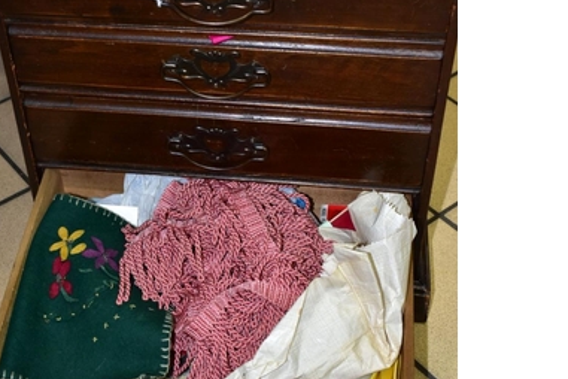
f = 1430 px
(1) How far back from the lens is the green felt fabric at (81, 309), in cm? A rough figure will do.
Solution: 142 cm
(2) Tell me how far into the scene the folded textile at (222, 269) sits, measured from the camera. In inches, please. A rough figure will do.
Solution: 57 in
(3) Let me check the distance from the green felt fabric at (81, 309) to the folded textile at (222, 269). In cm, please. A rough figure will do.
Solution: 15 cm
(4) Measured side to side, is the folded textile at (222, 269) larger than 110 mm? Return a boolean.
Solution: true
